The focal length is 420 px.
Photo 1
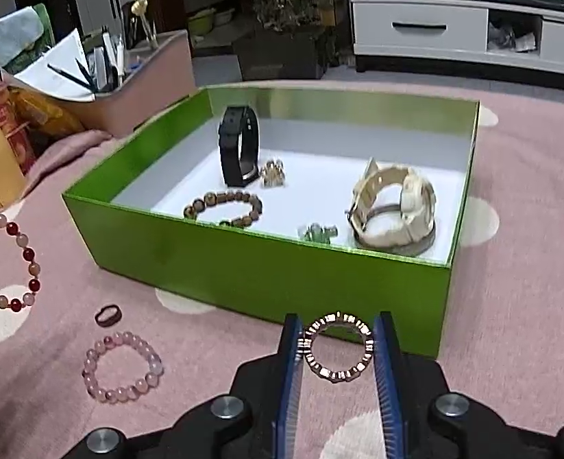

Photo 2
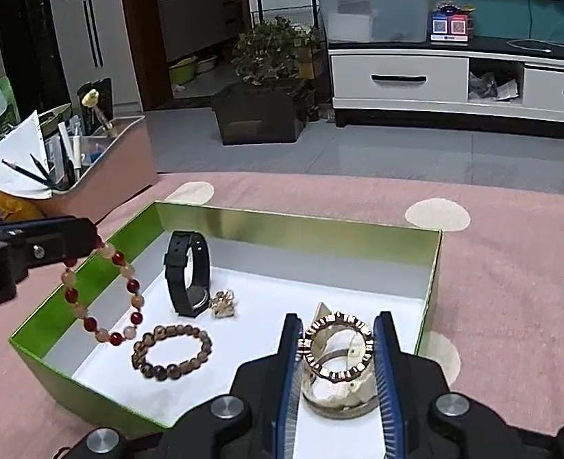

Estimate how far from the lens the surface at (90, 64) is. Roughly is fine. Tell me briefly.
I'd estimate 2.71 m.

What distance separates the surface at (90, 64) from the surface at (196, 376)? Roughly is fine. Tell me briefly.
It's about 3.05 m.

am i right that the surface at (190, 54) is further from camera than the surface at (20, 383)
Yes

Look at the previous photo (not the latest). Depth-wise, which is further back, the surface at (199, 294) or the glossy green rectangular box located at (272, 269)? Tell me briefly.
The surface at (199, 294) is further away.

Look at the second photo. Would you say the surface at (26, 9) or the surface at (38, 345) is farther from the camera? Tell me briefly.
Looks like the surface at (26, 9).

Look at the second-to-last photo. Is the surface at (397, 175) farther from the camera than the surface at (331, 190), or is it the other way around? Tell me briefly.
the surface at (331, 190)

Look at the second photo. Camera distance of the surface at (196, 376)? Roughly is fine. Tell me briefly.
The camera is 0.31 m from the surface at (196, 376).

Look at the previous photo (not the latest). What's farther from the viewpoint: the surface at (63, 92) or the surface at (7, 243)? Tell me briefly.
The surface at (63, 92) is further away.

